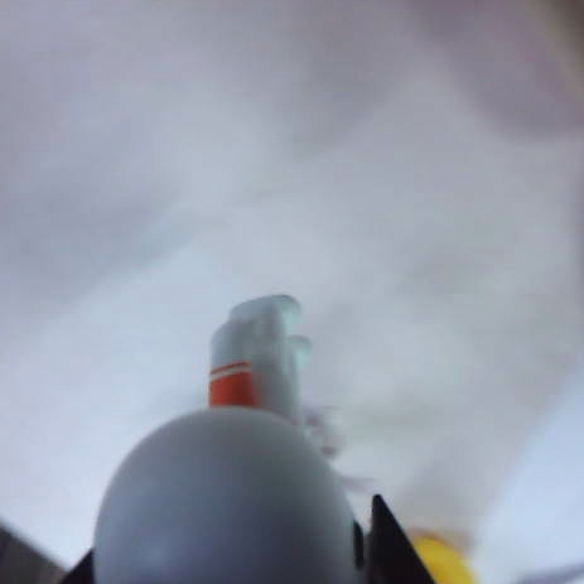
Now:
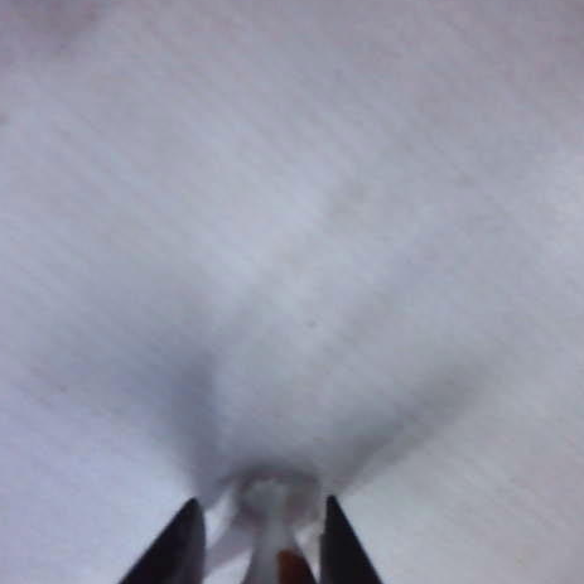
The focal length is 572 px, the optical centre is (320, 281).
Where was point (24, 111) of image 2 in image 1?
[233, 222]
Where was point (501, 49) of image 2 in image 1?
[424, 225]
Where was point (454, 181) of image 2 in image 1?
[400, 272]
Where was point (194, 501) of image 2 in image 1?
on the gripper
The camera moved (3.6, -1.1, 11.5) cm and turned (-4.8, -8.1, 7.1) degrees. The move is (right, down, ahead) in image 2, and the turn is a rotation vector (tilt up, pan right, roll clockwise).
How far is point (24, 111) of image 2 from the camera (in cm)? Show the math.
Same point in image 1: (233, 222)
Lens distortion: small
Without the rotation = (233, 222) rotated by (4.8, 8.1, -7.1) degrees = (304, 180)
Parallax in x = 304 − 24 = 280 px
Pixels from centre = 304 − 320 = -16 px
Depth = (focal length × move right − pixels from centre × move ahead) ÷ parallax = (572 × 3.6 − (-16) × 11.5) ÷ 280 = (2059.2 − (-184)) ÷ 280 = 2243.2 ÷ 280 = 8.0 cm
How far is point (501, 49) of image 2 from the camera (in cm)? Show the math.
Same point in image 1: (424, 225)
Lens distortion: small
Without the rotation = (424, 225) rotated by (4.8, 8.1, -7.1) degrees = (501, 155)
Parallax in y = 155 − 49 = 106 px
Pixels from centre = 155 − 281 = -126 px
Depth = (focal length × move down − pixels from centre × move ahead) ÷ parallax = (572 × (-1.1) − (-126) × 11.5) ÷ 106 = (-629.2 − (-1449)) ÷ 106 = 819.8 ÷ 106 = 7.7 cm
